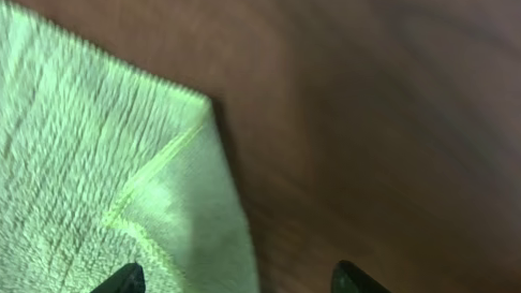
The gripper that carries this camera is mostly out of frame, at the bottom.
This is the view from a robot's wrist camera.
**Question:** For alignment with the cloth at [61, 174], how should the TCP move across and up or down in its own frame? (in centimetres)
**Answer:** left: 7.1, up: 0.8

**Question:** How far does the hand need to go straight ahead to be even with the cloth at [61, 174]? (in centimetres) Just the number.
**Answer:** 5.5

